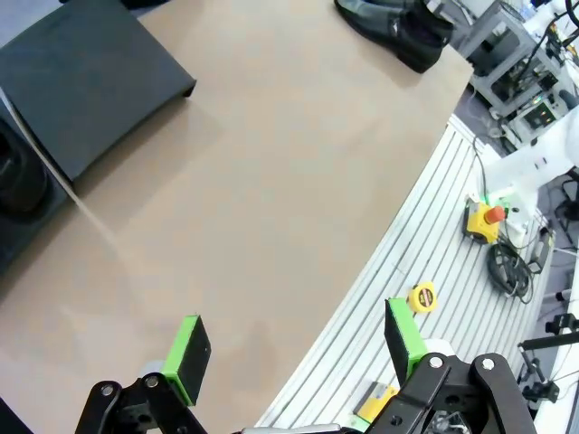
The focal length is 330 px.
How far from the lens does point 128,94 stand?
14.33 inches

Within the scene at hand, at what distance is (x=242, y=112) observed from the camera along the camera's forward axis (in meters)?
0.49

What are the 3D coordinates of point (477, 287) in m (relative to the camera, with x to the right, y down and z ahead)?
(0.448, 0.157, 0.694)

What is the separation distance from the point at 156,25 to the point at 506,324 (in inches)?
40.63

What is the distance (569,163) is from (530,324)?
450 millimetres

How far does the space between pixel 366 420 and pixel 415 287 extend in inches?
11.38

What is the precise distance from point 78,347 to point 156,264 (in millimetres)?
150

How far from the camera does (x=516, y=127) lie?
213.9 cm

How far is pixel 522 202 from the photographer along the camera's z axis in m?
0.71

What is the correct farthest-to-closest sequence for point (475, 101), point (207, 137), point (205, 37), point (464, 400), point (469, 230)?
point (475, 101) > point (469, 230) > point (205, 37) > point (207, 137) > point (464, 400)

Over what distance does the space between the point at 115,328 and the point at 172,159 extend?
0.24m

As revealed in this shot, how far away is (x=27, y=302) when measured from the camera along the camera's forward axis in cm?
31.4

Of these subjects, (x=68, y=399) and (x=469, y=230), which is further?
(x=469, y=230)

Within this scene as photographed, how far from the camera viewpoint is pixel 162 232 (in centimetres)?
39.8

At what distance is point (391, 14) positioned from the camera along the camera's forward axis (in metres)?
0.59

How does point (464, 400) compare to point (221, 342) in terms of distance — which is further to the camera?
point (221, 342)

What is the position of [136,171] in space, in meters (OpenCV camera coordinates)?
(-0.210, -0.069, 0.410)

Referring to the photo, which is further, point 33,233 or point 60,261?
point 60,261

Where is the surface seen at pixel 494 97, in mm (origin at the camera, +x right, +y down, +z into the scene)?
(1532, -940, 2021)

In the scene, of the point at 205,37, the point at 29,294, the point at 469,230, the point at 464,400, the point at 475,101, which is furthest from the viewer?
the point at 475,101

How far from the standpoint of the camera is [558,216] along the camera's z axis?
211.0 cm

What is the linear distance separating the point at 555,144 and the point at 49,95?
3.083 feet

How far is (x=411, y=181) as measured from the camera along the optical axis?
0.55m
